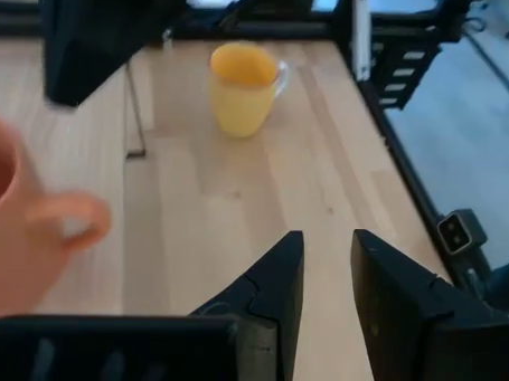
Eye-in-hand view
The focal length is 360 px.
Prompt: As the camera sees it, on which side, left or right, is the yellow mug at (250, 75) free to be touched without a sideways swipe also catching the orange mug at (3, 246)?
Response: right

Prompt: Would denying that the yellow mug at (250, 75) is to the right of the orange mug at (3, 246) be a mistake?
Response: yes

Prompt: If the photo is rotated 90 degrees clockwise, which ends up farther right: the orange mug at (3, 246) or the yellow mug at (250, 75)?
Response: the yellow mug

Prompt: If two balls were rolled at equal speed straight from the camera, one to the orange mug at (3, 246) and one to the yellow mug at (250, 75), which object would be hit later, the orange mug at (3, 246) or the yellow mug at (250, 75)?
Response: the yellow mug

